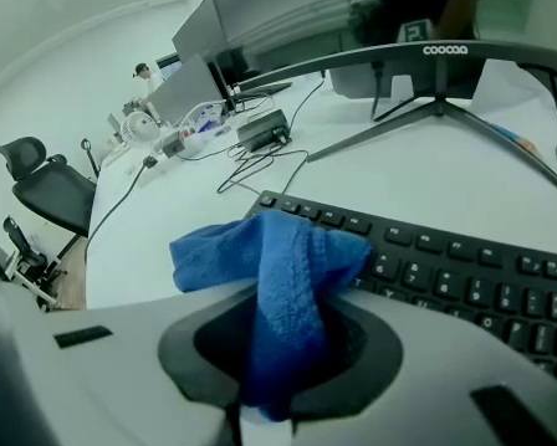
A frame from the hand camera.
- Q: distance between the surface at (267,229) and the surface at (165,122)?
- They're about 1327 millimeters apart.
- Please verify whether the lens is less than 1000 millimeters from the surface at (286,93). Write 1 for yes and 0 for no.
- 1
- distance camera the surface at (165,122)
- The depth is 1013 millimeters.
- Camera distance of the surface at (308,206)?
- The surface at (308,206) sits about 155 millimeters away.
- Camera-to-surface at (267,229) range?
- About 110 millimeters from the camera.
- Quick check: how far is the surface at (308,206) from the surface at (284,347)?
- Best guess: 104 millimeters.
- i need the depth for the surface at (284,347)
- Depth: 83 millimeters.
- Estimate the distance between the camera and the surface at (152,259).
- Somewhere near 242 millimeters.
